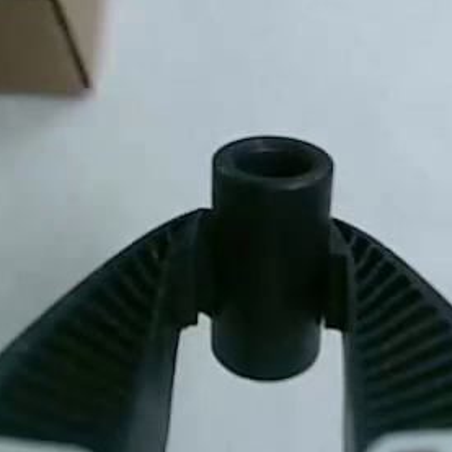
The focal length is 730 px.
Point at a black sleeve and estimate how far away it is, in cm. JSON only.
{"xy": [270, 224], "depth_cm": 12.1}
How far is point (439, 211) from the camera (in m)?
0.237
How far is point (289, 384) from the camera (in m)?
0.209
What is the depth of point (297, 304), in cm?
12.8
